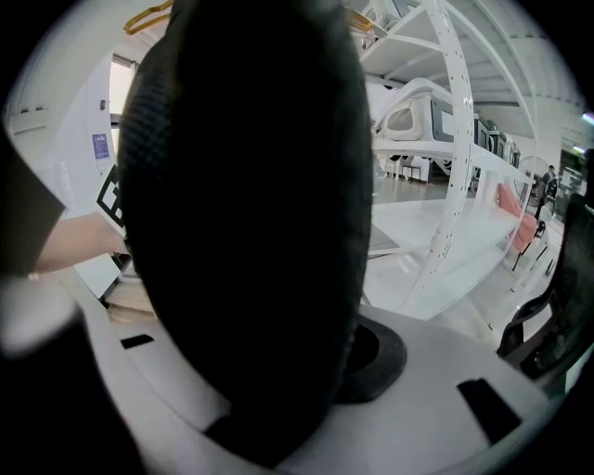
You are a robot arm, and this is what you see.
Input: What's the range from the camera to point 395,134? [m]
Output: 0.391 m
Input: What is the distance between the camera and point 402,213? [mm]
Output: 725 mm
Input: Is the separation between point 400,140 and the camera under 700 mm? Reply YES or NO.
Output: YES
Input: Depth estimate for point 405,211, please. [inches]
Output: 29.6 in
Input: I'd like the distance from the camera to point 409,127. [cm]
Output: 32.7 cm
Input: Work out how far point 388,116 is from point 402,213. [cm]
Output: 55.5 cm
